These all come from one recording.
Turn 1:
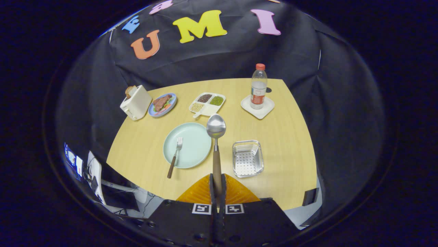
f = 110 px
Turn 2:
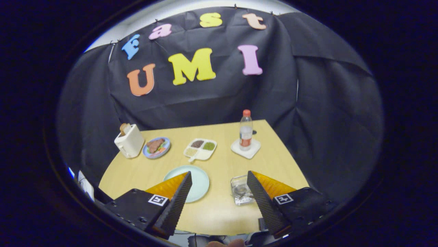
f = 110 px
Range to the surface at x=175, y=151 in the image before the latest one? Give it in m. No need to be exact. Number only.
0.38

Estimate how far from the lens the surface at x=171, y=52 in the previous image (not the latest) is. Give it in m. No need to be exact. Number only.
0.59

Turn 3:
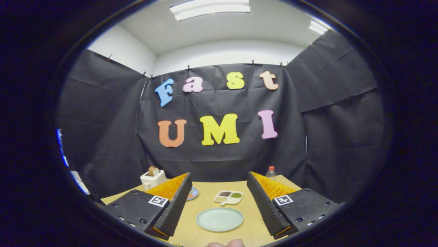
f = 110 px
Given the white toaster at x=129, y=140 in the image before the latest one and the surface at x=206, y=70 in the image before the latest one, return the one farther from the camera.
surface at x=206, y=70 in the image before the latest one

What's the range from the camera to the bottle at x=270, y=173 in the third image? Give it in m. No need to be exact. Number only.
0.51

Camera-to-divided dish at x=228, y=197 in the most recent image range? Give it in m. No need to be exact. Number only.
0.54

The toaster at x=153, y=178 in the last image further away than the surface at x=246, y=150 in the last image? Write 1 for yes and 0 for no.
0

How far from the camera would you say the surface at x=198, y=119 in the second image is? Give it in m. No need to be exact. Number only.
0.94

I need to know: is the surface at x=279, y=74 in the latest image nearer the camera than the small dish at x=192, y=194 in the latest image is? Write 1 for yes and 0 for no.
0

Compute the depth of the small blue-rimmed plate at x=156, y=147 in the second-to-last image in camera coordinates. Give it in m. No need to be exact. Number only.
0.58

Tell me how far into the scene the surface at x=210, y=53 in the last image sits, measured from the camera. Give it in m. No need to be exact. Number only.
1.32

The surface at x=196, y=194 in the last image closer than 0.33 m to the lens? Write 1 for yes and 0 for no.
0

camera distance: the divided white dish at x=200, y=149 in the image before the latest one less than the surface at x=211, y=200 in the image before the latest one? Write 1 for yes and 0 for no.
0

